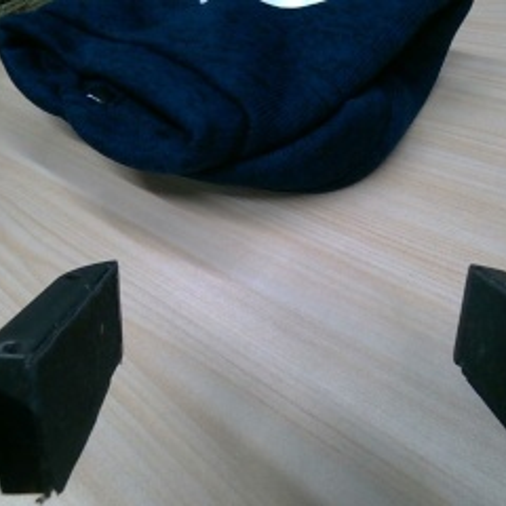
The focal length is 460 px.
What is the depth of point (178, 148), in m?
0.17
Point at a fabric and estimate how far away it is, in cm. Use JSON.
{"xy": [232, 91], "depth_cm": 17.7}
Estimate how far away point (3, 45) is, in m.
0.23
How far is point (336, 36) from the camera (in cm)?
19.1
